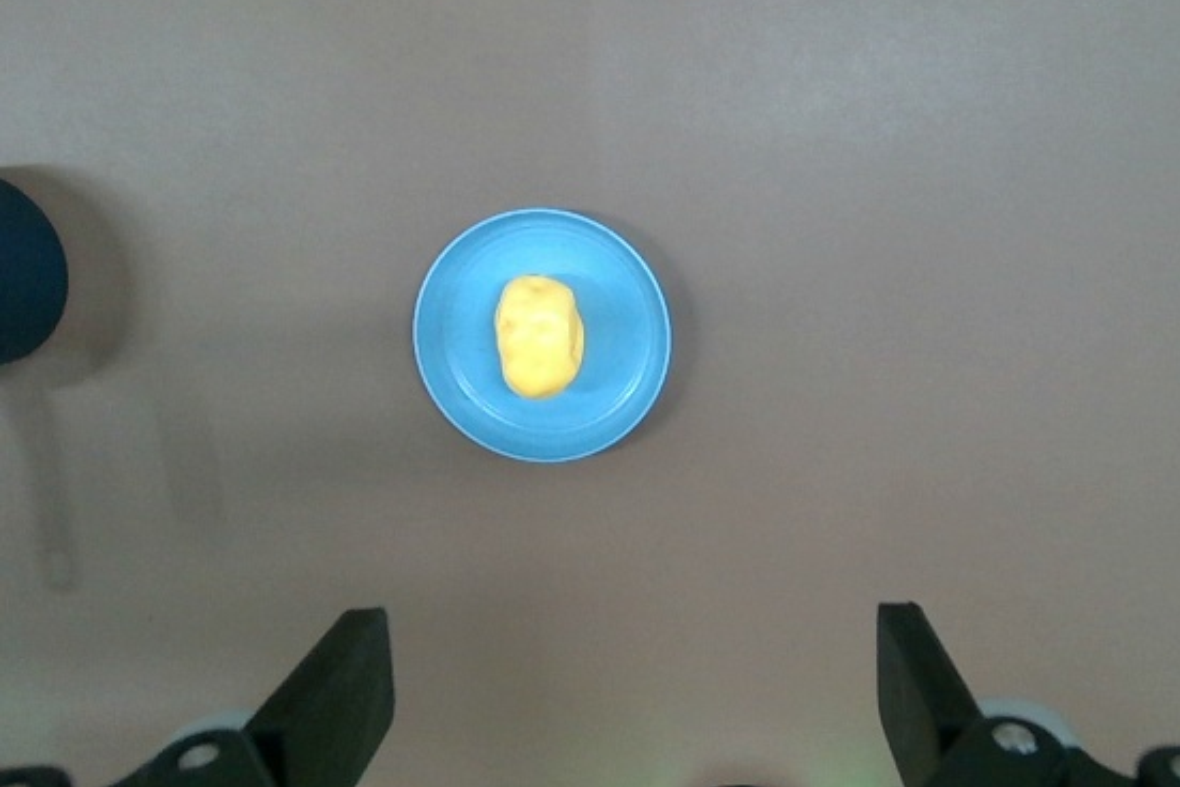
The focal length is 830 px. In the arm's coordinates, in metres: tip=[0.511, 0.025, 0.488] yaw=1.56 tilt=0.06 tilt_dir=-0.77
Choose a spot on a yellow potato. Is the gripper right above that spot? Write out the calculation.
Yellow potato: at (539, 326)
Where the gripper would land: (696, 292)
Error right in the image: about -0.112 m
Error up in the image: about -0.016 m
Image right, in the arm's axes = (cos(yaw), sin(yaw)) = (cos(1.56), sin(1.56)) = (0.011, 1.000)
Image up, in the arm's axes = (-sin(yaw), cos(yaw)) = (-1.000, 0.011)
Move = error right * image right + error up * image up = -0.112 * (0.011, 1.000) + (-0.016) * (-1.000, 0.011) = (0.015, -0.112) m
Goal = tip + move = (0.511, 0.025) + (0.015, -0.112) = (0.526, -0.087) m
Length of the move = sqrt(0.015^2 + (-0.112)^2) = 0.113 m
Lined up (within 0.02 m)? 0.113 >= 0.02, so no
